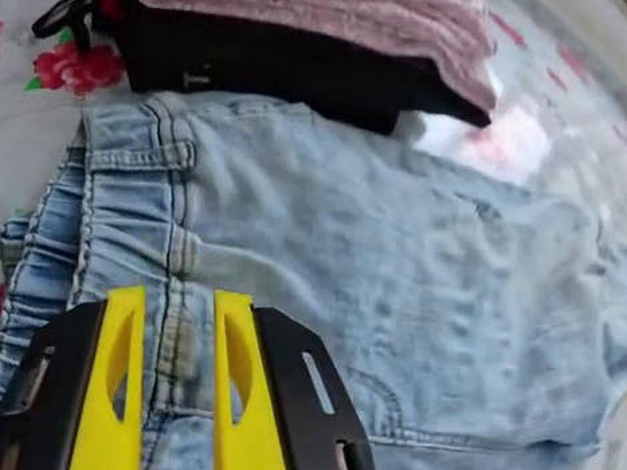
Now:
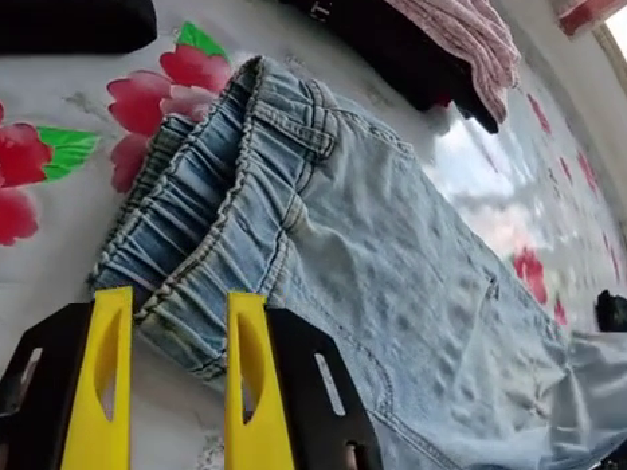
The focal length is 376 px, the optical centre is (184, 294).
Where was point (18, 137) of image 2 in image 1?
out of view
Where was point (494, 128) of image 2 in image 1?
[485, 119]
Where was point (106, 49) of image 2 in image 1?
out of view
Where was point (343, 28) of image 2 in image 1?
[238, 87]
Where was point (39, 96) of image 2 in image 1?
out of view
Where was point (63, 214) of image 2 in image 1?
out of view
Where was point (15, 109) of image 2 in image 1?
out of view
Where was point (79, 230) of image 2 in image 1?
out of view
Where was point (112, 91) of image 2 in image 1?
out of view
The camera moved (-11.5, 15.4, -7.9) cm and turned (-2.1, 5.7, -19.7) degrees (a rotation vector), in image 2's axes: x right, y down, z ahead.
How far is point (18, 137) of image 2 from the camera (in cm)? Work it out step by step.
Match in image 1: out of view, so can't triangulate
Estimated depth ≈ 23.4 cm
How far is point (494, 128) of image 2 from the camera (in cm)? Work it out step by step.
Match in image 1: (485, 119)
Lens distortion: too large to triangulate
Estimated depth ≈ 39.3 cm
